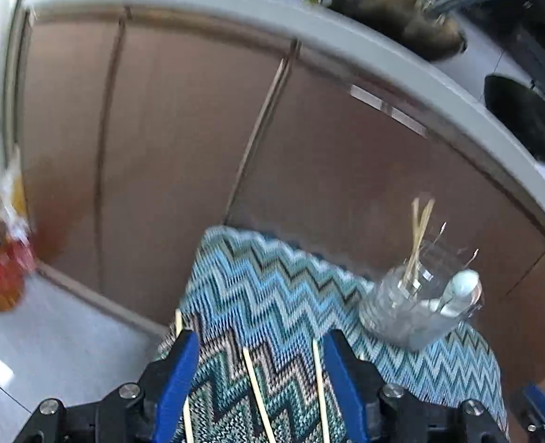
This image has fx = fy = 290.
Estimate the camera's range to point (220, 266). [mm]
359mm

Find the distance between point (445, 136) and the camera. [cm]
33.1cm

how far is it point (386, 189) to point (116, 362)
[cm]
73.3cm

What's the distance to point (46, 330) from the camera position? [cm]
56.6cm

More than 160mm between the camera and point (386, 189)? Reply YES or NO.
YES

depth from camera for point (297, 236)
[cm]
46.3cm

